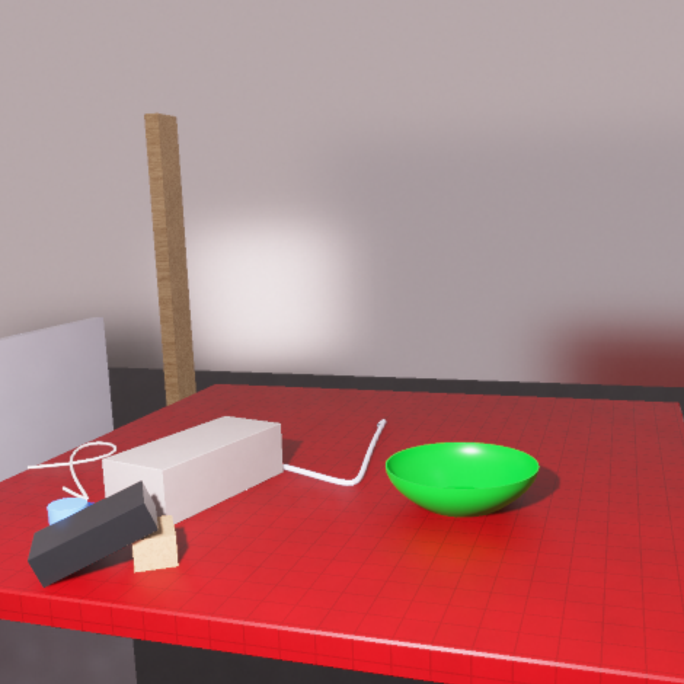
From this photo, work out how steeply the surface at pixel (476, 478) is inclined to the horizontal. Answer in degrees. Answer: 38°
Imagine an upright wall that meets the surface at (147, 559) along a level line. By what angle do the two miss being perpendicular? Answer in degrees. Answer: 90°
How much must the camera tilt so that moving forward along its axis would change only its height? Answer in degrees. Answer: 81°
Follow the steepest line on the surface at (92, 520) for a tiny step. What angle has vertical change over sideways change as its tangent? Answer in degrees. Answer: 20°
